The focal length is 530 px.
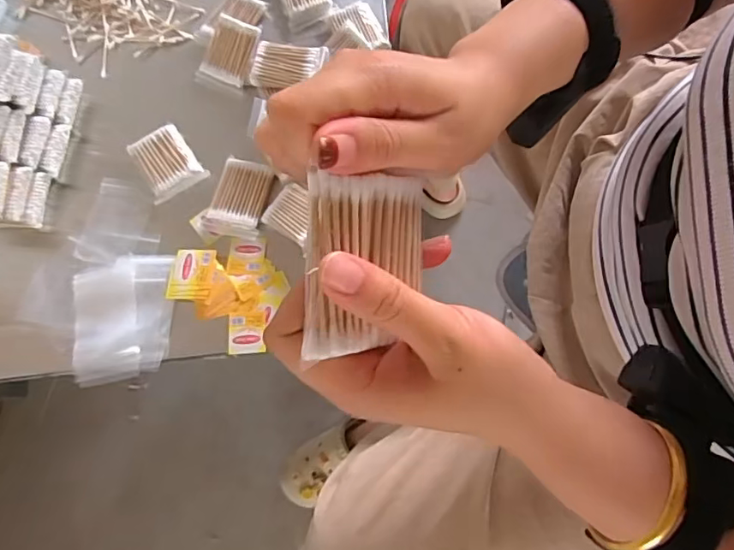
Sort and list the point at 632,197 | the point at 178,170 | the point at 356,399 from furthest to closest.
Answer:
the point at 178,170 → the point at 632,197 → the point at 356,399

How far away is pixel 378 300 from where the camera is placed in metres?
0.204

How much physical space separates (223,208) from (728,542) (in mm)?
521

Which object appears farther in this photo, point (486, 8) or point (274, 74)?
point (274, 74)

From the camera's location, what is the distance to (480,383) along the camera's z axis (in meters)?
0.214

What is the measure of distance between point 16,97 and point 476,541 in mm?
618

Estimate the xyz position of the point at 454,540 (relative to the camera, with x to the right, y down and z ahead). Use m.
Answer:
(0.070, 0.200, 0.422)

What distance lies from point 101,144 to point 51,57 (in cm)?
13.9

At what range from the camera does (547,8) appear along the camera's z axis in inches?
10.24

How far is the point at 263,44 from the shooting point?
0.616m

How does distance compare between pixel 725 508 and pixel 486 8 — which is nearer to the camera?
pixel 725 508

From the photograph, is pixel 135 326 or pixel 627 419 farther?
pixel 135 326

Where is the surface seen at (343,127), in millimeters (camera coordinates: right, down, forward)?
(-8, -56, 197)

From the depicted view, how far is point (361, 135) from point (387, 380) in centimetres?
9.8

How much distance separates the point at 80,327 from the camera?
1.959 ft

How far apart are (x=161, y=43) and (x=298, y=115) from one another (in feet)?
1.889

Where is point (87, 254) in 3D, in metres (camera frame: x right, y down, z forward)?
(-0.297, -0.026, 0.615)

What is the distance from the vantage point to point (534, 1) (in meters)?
0.268

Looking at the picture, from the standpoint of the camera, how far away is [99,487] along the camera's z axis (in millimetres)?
1020

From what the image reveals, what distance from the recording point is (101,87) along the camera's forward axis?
2.211ft

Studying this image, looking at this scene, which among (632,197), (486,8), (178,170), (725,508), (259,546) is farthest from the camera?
(259,546)

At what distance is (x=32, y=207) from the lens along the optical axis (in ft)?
2.009

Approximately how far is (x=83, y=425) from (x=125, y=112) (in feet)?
2.011
